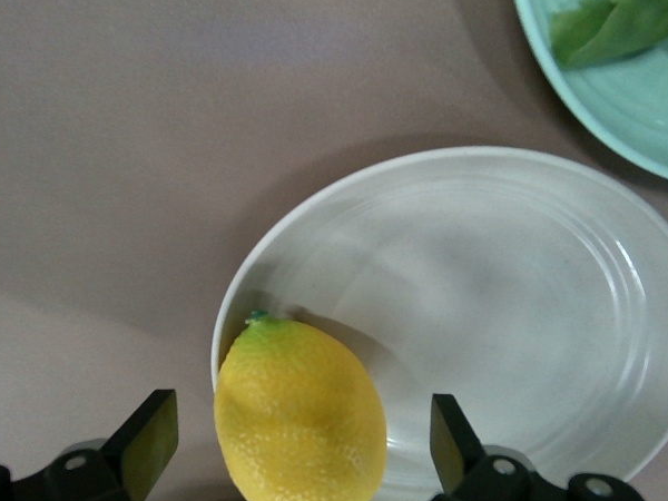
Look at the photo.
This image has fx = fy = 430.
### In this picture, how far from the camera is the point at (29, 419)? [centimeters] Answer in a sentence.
The estimated depth of the point at (29, 419) from the camera is 22.8 cm.

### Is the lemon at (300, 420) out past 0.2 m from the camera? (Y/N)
N

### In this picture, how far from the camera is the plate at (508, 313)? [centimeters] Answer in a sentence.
The plate at (508, 313) appears at a camera distance of 18.6 cm.

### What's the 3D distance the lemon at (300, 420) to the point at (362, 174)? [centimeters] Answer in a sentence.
The straight-line distance between the lemon at (300, 420) and the point at (362, 174) is 8.6 cm.

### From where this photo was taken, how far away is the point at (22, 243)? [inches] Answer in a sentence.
The camera sees the point at (22, 243) at a depth of 7.4 in.

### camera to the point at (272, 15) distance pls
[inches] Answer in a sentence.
From the viewpoint of this photo, the point at (272, 15) is 6.0 in away.

